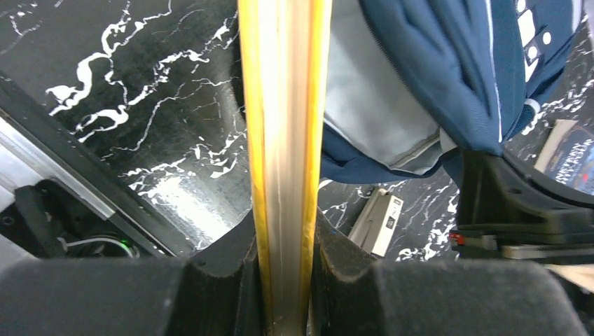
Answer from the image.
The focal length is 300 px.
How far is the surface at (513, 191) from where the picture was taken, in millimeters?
200 mm
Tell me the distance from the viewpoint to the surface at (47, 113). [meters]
0.284 m
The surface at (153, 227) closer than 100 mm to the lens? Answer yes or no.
No
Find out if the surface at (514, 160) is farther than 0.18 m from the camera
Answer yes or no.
Yes
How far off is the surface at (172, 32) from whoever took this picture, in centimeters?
30.4 cm
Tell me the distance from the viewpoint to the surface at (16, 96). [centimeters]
27.3 cm
